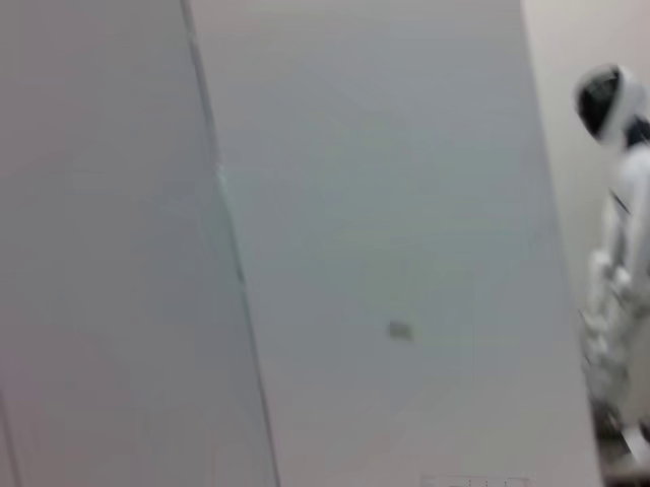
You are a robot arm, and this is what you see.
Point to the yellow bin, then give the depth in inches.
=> I don't see any yellow bin in this image.
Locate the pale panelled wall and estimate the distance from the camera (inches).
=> [355, 203], 30.3 in
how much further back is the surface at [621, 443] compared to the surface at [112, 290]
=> 50.5 in
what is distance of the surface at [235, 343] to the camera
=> 30.9 in
